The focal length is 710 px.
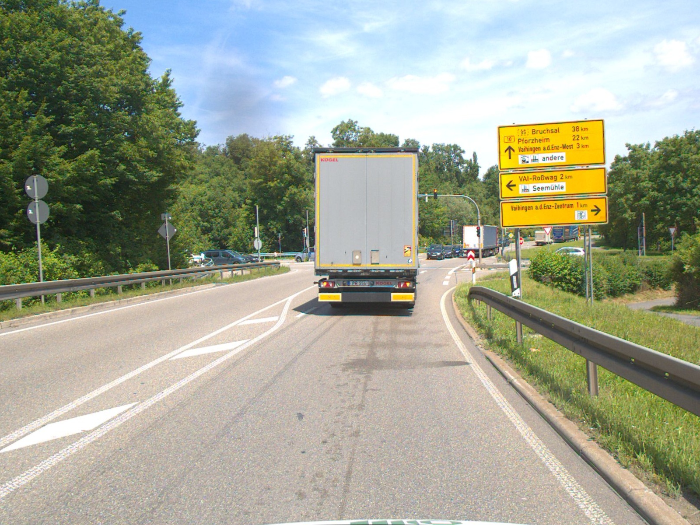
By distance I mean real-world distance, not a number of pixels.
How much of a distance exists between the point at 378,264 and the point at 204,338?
5.40 meters

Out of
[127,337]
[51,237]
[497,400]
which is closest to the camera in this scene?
[497,400]

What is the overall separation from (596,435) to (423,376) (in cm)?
343

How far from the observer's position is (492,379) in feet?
28.4

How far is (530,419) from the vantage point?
6.68 meters

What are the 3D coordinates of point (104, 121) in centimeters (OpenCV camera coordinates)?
(-849, -464, 2467)

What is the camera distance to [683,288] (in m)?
33.8

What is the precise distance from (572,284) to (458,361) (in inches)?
1065

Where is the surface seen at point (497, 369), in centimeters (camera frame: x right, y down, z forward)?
(199, 137, 944)

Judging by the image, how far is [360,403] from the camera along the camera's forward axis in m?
7.33

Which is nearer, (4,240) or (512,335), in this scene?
(512,335)

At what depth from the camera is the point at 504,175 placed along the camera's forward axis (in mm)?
20374

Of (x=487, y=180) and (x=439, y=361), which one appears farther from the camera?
(x=487, y=180)

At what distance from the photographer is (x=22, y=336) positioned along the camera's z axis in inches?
514

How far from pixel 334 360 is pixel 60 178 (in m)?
15.4

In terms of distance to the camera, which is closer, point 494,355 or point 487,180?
point 494,355

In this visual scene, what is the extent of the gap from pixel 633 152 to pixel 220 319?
239 ft

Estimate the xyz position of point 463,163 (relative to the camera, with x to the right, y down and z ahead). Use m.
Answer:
(3.35, -2.76, 20.68)

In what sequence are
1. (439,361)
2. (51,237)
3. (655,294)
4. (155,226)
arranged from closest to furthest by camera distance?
(439,361) < (51,237) < (155,226) < (655,294)

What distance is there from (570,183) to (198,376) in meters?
14.2

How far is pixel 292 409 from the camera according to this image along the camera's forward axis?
22.9 feet

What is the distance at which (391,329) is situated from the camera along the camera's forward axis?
48.0 feet

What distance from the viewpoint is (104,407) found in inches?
278
